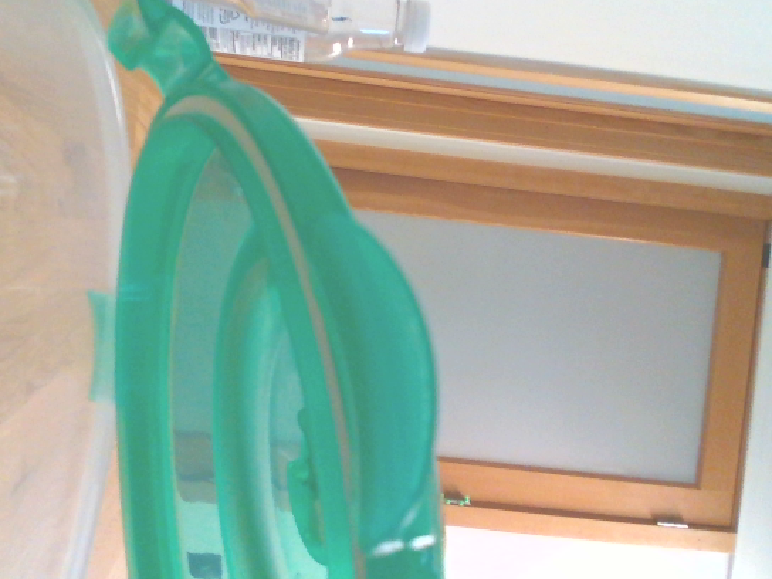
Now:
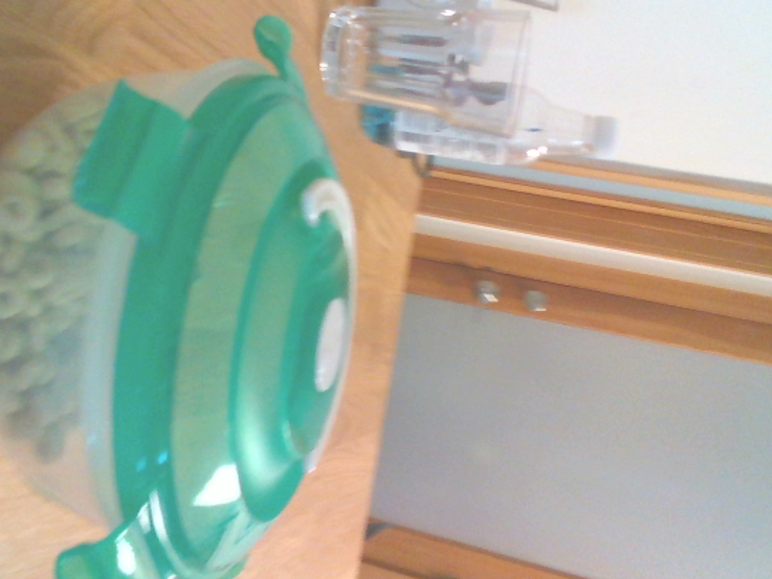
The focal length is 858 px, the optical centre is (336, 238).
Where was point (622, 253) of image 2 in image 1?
[377, 130]
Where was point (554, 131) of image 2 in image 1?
[363, 19]
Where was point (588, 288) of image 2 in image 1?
[345, 167]
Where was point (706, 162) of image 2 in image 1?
[472, 40]
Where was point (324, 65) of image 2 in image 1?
out of view
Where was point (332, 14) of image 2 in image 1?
out of view
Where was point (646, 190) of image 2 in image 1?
[397, 66]
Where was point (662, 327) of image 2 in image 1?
[415, 199]
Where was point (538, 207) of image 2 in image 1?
[294, 88]
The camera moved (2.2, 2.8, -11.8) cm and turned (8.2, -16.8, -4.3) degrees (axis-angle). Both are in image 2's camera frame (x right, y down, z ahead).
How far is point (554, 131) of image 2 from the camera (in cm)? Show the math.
Match in image 1: (363, 19)
Lens distortion: small
Without the rotation = (363, 19) rotated by (-8.2, 16.8, 4.3) degrees = (633, 151)
Disparity in x = 633 - 554 = 79 px
Pixels from centre = 633 - 336 = 297 px
Depth = (focal length * move right - pixels from centre * move ahead) / disparity = (858 * 2.2 - 297 * (-11.8)) / 79 = (1887.6 - (-3504.6)) / 79 = 5392.2 / 79 = 68.3 cm
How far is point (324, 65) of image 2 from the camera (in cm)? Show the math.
Match in image 1: out of view, so can't triangulate
Depth: about 60.3 cm
